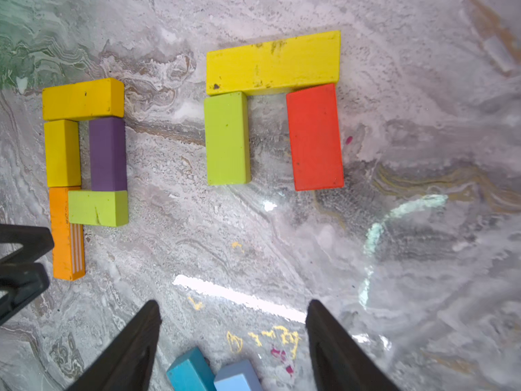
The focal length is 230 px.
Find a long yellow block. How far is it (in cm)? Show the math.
Pixel: (287, 65)
Opposite edges: (206, 79), (339, 56)
Size in pixels = sqrt((339 - 206)**2 + (79 - 56)**2) = 135 px
Real size ~ 8.7 cm
Distance from the camera = focal length * real size / size in pixels = 230 * 8.7 / 135 = 14.8 cm
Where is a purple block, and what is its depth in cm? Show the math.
Pixel: (106, 130)
Opposite edges: (89, 154), (125, 153)
Size in pixels = sqrt((125 - 89)**2 + (154 - 153)**2) = 36 px
Real size ~ 3.2 cm
Distance from the camera = focal length * real size / size in pixels = 230 * 3.2 / 36 = 20.4 cm
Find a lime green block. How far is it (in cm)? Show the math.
Pixel: (226, 107)
Opposite edges: (205, 139), (248, 137)
Size in pixels = sqrt((248 - 205)**2 + (139 - 137)**2) = 43 px
Real size ~ 3.1 cm
Distance from the camera = focal length * real size / size in pixels = 230 * 3.1 / 43 = 16.6 cm
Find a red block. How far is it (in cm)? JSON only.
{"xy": [314, 133], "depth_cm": 14.3}
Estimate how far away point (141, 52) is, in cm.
20.3
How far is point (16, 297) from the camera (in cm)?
11.3
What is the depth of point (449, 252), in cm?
13.5
